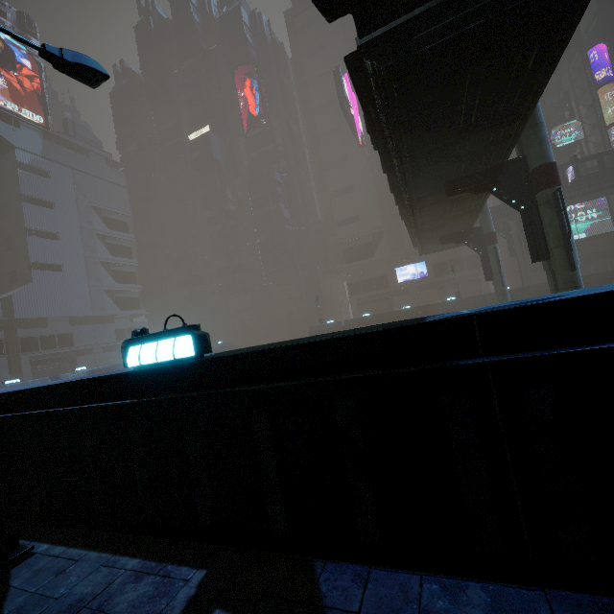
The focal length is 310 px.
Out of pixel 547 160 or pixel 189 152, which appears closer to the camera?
pixel 547 160

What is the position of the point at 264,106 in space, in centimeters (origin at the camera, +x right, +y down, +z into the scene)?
(-916, -4313, 6588)

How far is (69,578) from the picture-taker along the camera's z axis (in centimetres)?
324

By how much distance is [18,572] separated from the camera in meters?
3.52

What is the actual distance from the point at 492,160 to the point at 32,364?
217 ft

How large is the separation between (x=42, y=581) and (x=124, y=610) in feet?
4.50

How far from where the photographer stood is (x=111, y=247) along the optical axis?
6725 cm

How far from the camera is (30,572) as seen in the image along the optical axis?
3477 millimetres

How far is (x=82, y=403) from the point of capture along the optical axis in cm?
437

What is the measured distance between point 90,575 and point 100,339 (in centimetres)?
6922

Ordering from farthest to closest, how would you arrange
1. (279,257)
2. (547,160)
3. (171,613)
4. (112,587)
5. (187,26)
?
(187,26) → (279,257) → (547,160) → (112,587) → (171,613)

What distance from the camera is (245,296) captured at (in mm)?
69438

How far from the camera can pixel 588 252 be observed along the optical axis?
4403 cm

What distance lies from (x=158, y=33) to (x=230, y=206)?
49.7 meters

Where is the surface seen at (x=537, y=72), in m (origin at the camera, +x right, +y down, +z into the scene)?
(6.63, -6.74, 8.82)

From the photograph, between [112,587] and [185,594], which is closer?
[185,594]

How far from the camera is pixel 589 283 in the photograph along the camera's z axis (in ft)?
115

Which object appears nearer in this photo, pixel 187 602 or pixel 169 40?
pixel 187 602

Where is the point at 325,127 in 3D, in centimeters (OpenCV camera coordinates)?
(379, -3644, 6219)

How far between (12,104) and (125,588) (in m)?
82.0

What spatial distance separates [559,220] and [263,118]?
69721 mm

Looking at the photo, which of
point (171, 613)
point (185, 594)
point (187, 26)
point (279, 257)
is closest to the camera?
point (171, 613)

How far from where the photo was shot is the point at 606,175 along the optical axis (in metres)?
34.4
